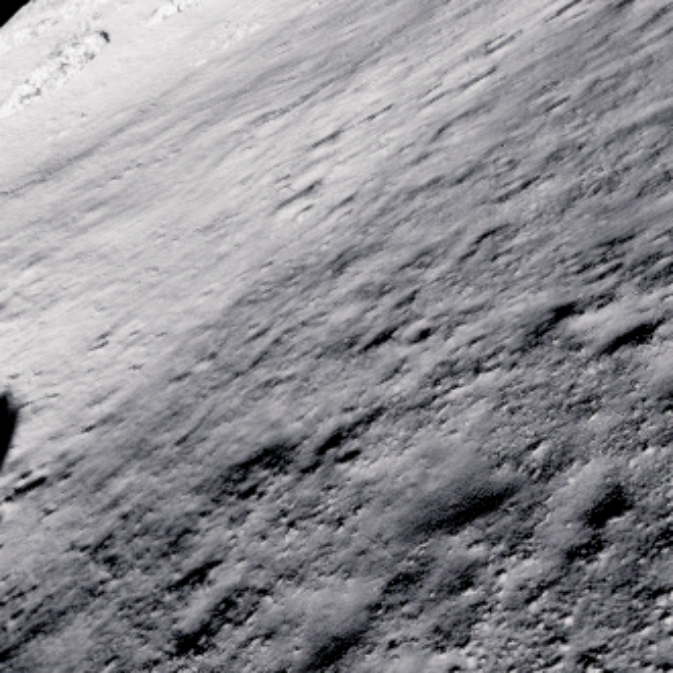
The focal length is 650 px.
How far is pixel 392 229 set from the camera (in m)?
13.1

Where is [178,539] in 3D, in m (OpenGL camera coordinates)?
(-2.31, -2.91, -9.68)

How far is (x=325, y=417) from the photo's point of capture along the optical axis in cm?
956

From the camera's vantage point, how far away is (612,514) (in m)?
5.40

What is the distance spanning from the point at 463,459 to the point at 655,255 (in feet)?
10.4

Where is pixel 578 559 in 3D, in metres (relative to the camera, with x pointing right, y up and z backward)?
(1.87, -1.72, -5.31)

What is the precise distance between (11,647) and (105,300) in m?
13.4

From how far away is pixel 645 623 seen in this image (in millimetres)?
4633

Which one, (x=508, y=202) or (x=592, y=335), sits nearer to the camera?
(x=592, y=335)

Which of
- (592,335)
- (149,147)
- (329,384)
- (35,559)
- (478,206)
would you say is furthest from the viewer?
(149,147)

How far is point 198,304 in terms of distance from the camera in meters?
17.4

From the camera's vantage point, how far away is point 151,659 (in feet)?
26.1

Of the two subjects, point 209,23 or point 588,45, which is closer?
point 588,45

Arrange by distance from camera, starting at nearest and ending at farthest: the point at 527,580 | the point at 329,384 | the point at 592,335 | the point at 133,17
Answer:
the point at 527,580 < the point at 592,335 < the point at 329,384 < the point at 133,17

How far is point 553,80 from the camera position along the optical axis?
13226mm

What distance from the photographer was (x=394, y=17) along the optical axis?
29196mm

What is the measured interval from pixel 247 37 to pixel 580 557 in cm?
4980

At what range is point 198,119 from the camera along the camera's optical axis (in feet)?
112

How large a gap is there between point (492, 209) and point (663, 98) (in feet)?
9.85

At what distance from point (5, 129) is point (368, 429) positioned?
56.6 metres

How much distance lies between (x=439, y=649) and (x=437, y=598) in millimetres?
473

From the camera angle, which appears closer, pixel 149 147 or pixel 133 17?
pixel 149 147

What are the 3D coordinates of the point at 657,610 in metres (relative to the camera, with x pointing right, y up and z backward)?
(2.15, -1.82, -4.64)
